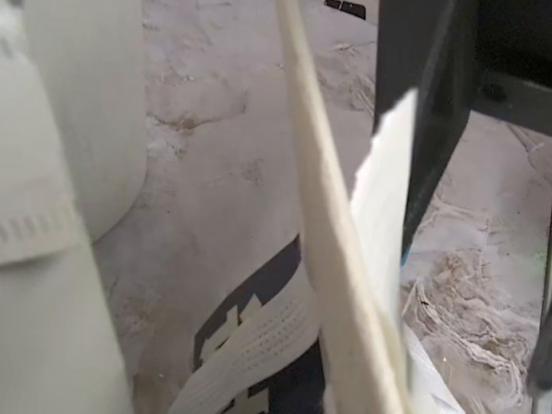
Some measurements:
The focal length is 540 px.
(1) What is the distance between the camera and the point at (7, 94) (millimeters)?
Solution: 86 mm
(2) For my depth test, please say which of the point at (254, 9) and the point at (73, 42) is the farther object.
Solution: the point at (254, 9)
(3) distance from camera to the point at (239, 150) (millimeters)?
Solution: 479 mm
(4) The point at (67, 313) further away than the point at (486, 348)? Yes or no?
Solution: no
